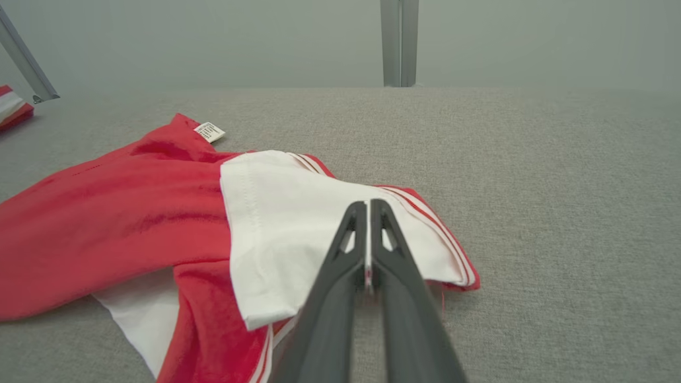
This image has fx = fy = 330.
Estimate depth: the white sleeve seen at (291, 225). 19.8 cm
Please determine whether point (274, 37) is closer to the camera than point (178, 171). no
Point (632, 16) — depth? 54.2 cm
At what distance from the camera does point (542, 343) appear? 17.0 cm
